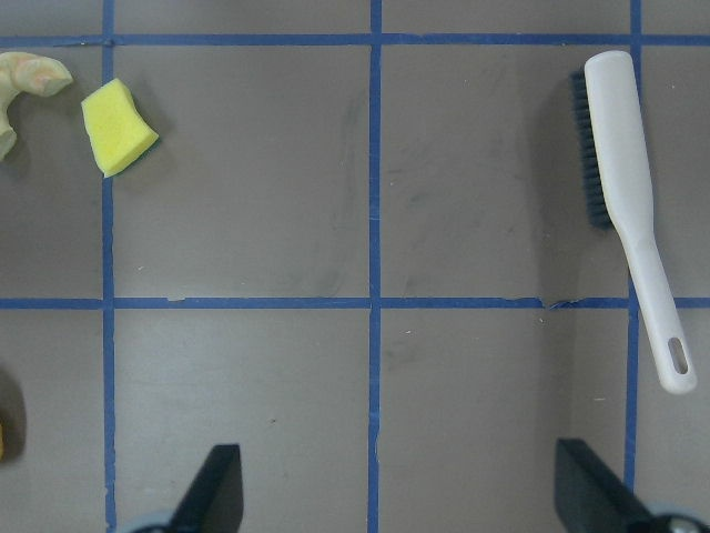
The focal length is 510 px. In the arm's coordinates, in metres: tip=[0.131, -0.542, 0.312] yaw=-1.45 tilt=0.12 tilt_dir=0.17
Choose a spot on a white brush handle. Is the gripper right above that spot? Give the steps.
White brush handle: pixel (615, 110)
Going straight down, the gripper lands at: (374, 340)
Error right in the image ≈ 0.196 m
Error up in the image ≈ 0.190 m
Image right, in the arm's axes = (cos(yaw), sin(yaw)) = (cos(-1.45), sin(-1.45)) = (0.121, -0.993)
Image up, in the arm's axes = (-sin(yaw), cos(yaw)) = (0.993, 0.121)
Move = error right * image right + error up * image up = 0.196 * (0.121, -0.993) + 0.190 * (0.993, 0.121) = (0.212, -0.172) m
New position = tip + move = (0.131, -0.542) + (0.212, -0.172) = (0.343, -0.714) m
Distance to move = sqrt(0.212^2 + (-0.172)^2) = 0.273 m
Lined up (within 0.02 m)? 0.273 >= 0.02, so no
